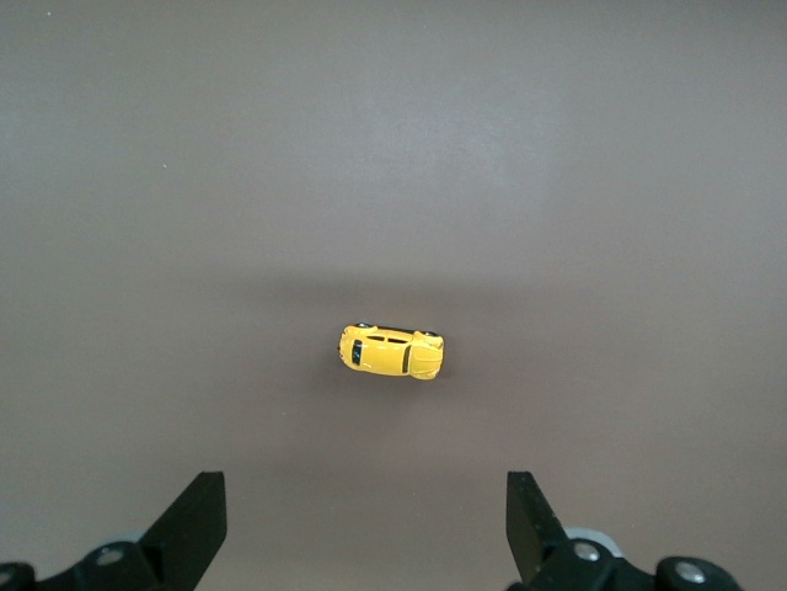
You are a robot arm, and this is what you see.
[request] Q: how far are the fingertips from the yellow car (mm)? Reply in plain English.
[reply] The gap from the gripper tips to the yellow car is around 302 millimetres.
